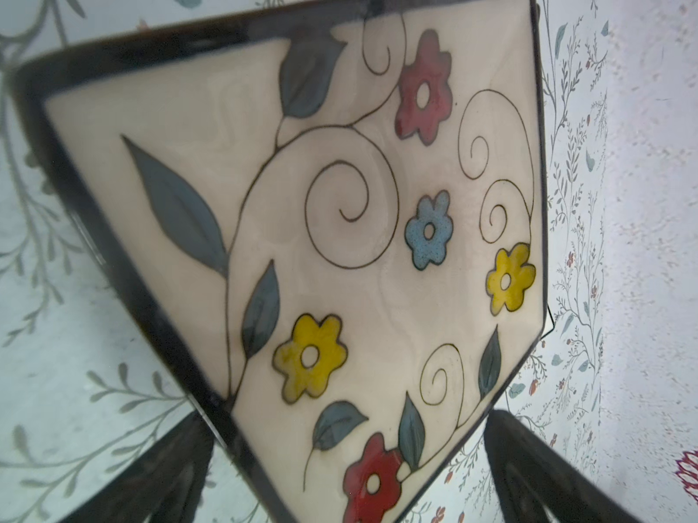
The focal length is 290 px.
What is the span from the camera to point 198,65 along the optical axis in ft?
0.247

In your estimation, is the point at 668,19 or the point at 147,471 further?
the point at 668,19

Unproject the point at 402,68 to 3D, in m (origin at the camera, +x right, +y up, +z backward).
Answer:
(0.021, 0.071, -0.113)

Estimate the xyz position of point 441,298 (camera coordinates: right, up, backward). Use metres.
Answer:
(0.051, -0.019, -0.161)

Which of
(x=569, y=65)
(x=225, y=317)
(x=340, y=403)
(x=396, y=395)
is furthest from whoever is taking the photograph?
(x=569, y=65)

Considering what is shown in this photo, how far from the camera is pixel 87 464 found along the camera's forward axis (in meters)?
0.104

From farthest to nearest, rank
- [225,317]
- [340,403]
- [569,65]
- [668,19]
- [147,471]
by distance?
1. [668,19]
2. [569,65]
3. [340,403]
4. [225,317]
5. [147,471]

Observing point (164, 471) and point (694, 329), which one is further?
point (694, 329)

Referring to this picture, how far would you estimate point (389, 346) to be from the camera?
144 mm

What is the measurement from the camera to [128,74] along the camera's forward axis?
67mm

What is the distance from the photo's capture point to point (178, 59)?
0.238ft

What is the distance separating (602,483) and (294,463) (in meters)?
0.724

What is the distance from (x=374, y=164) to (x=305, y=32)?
1.87 inches

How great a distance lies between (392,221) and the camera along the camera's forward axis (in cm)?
13.0

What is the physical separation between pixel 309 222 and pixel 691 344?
527 millimetres

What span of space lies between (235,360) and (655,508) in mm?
796

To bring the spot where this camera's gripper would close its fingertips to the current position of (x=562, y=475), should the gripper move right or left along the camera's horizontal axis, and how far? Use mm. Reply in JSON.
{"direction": "right", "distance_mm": 50}

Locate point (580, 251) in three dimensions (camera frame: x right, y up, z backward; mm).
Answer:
(247, 10, -311)

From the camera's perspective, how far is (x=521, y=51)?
0.155 metres

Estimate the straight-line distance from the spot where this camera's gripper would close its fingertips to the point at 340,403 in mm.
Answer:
37

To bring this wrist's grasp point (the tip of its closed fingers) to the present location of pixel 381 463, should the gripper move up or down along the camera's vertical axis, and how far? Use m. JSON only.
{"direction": "down", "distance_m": 0.047}

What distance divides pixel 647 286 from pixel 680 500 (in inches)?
14.54

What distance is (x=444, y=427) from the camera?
17.3cm

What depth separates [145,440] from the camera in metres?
0.113

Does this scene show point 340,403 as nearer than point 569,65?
Yes

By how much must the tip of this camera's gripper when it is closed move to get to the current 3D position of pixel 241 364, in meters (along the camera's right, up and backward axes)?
(-0.035, 0.019, -0.001)

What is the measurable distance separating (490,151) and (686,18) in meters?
0.284
